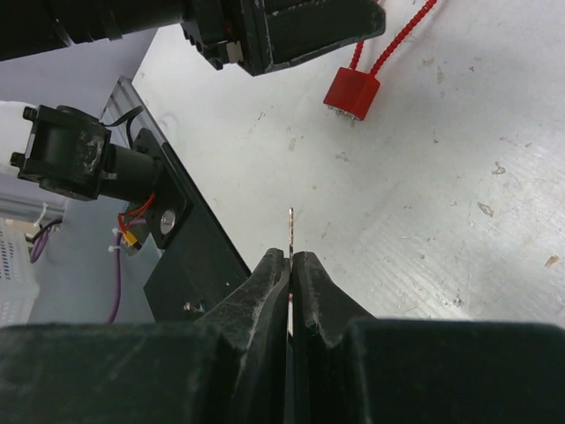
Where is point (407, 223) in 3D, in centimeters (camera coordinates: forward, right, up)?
(24.4, 8.1, -0.7)

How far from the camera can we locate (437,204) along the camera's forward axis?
0.763 ft

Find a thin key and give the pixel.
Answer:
(290,230)

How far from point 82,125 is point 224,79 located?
160mm

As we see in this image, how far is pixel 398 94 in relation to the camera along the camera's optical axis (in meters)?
0.27

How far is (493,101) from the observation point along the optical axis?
22.2 cm

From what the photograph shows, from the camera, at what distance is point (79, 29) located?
0.17 meters

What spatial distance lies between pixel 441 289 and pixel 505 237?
46 millimetres

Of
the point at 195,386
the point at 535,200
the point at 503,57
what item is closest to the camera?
the point at 195,386

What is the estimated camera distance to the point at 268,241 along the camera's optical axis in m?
0.33

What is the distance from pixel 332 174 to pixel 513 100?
5.17 inches

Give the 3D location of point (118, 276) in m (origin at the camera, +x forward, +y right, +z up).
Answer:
(0.500, -0.210, -0.083)

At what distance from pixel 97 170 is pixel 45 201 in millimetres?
383

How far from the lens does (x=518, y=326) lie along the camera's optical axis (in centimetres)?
3.3

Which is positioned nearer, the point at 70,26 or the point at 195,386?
the point at 195,386

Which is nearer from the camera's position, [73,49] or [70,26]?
[70,26]

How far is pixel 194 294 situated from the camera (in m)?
0.39

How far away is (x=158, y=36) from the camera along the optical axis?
24.38 inches
